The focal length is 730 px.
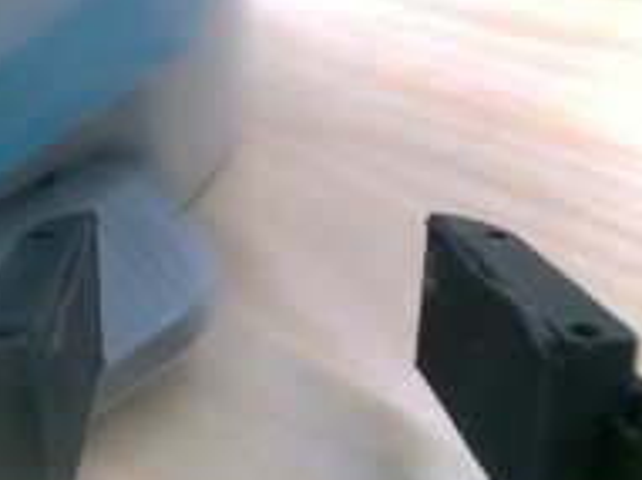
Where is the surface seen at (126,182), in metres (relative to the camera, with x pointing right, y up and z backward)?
(-0.044, 0.013, -0.159)

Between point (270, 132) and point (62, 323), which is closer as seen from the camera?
point (62, 323)

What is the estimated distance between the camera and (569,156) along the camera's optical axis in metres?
0.18

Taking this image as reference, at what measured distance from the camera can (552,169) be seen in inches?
7.10

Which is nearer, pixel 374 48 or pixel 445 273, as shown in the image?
pixel 445 273

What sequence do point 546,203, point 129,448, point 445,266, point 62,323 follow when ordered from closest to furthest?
point 62,323 < point 445,266 < point 129,448 < point 546,203

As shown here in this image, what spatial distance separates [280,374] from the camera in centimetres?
15.3

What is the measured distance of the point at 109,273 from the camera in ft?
0.47

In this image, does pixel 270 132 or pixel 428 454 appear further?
pixel 270 132

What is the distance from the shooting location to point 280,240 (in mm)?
169

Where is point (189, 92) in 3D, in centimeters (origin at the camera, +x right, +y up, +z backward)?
(-3.2, 3.5, -17.2)

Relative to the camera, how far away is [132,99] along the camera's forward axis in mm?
166

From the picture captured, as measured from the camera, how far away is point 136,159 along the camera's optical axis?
0.534 feet

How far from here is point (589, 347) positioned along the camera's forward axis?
0.245 feet

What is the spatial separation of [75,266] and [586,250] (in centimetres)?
12.0

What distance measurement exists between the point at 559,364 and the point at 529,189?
0.354 ft

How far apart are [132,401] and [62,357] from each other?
0.246 feet

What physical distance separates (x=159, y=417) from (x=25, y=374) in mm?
83

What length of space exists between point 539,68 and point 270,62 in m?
0.07

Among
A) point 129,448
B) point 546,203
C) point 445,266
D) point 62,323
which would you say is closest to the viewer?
point 62,323

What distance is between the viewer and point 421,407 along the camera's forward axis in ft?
0.50

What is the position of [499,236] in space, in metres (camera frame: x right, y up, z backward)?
(0.022, 0.001, -0.099)
